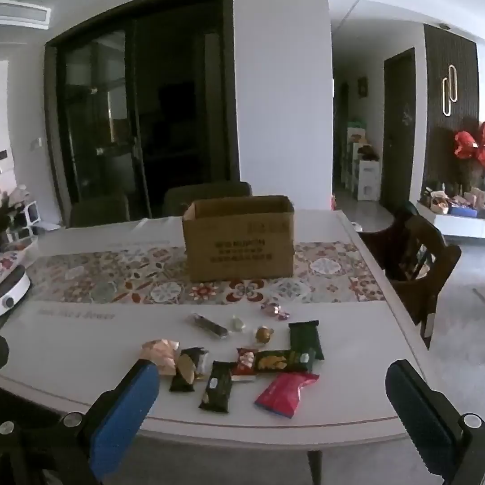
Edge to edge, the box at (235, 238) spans 22 cm.
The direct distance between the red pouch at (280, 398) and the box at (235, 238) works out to 33 cm.
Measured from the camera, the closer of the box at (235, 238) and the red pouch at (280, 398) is the red pouch.
